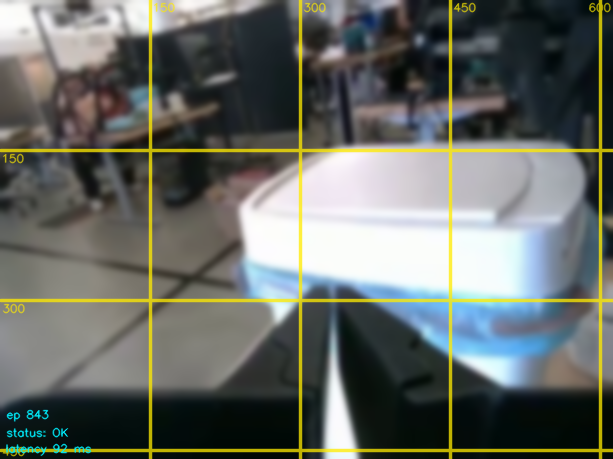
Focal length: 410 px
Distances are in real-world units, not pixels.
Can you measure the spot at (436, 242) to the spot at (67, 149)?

13.8 ft

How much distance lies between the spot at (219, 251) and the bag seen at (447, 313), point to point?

9.0 ft

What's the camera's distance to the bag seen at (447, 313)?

0.7 ft

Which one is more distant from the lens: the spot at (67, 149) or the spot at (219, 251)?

the spot at (67, 149)

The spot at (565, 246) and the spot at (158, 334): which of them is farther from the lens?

the spot at (158, 334)

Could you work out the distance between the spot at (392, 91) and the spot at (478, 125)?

1.8 ft

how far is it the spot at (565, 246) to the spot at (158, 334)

7.0 ft

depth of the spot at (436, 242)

0.7 ft

